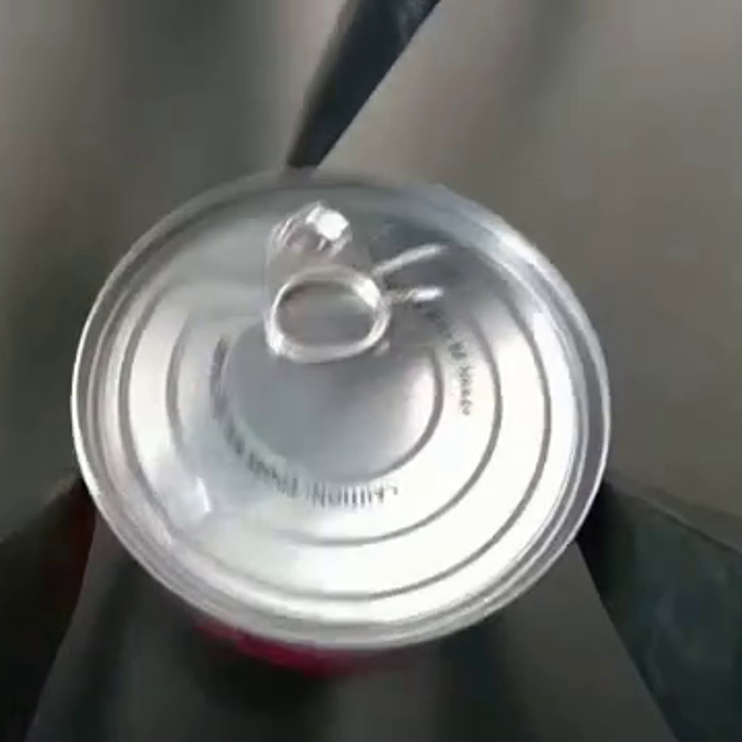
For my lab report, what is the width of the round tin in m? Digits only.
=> 0.079
